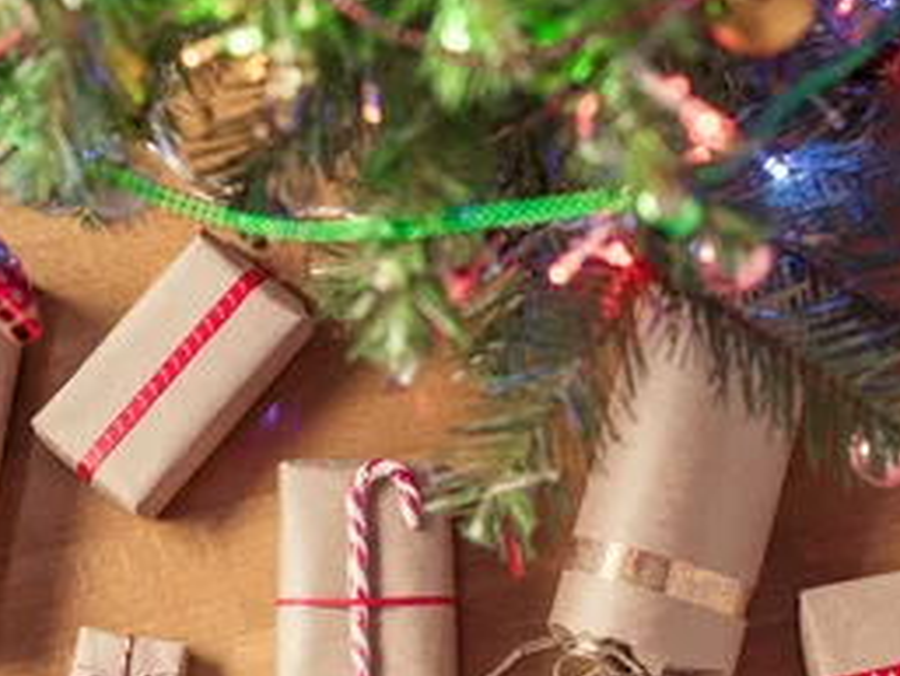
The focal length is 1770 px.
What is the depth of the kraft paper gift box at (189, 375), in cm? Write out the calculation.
Edges: (267, 271), (84, 480)
True span ≈ 20.0 cm
Span in the image = √((267 - 84)² + (480 - 271)²) = 278 px
Distance from the camera = focal length · true span / span in the image = 1770 · 20.0 / 278 = 127.3 cm
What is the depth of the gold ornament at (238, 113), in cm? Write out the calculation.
Edges: (253, 36), (187, 185)
True span ≈ 7.8 cm
Span in the image = √((253 - 187)² + (185 - 36)²) = 163 px
Distance from the camera = focal length · true span / span in the image = 1770 · 7.8 / 163 = 84.7 cm
